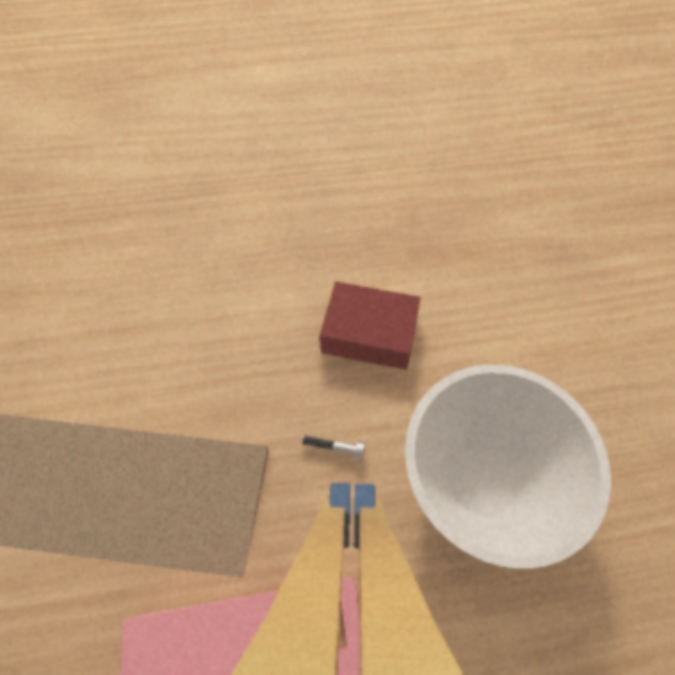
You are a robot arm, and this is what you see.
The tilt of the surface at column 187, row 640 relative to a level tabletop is 0 degrees.
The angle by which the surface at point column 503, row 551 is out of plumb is 22 degrees.
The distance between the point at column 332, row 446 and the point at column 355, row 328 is 0.068 metres.
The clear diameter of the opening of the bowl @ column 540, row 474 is 0.083 metres.
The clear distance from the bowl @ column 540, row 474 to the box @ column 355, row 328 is 0.036 metres.
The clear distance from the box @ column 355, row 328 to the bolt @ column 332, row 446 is 0.050 metres.
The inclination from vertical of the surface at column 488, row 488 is 90 degrees.
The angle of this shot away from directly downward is 29 degrees.
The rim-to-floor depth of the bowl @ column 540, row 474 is 0.046 metres.
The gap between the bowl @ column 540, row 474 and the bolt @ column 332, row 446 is 0.032 metres.
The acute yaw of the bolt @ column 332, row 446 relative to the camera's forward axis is 75 degrees.
